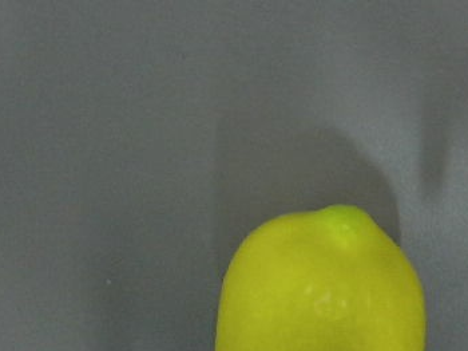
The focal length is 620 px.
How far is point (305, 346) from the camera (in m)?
0.159
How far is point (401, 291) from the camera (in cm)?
17.0
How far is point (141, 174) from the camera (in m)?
0.203
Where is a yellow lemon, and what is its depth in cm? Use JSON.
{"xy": [320, 340], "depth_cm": 15.8}
